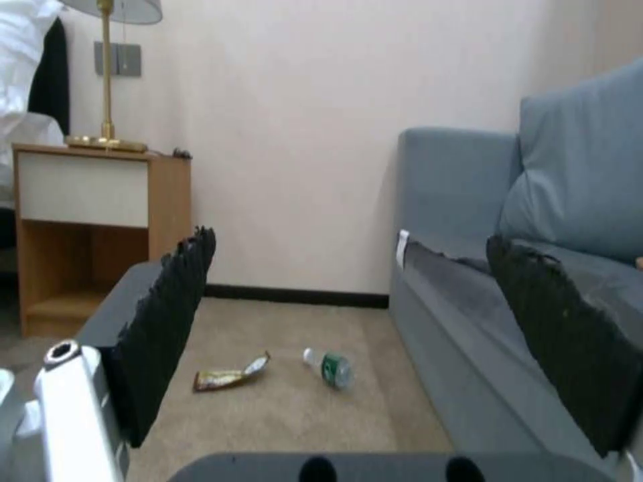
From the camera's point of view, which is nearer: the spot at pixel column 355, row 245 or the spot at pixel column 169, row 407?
The spot at pixel column 169, row 407 is in front.
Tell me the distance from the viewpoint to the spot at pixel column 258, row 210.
Roughly 1.40 m from the viewpoint.
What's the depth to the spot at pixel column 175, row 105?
It's about 1.35 m away.
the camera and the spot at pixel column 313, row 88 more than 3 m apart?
No.
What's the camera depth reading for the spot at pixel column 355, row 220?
Its depth is about 1.42 m.
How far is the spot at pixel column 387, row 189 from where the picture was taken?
About 1.41 m.
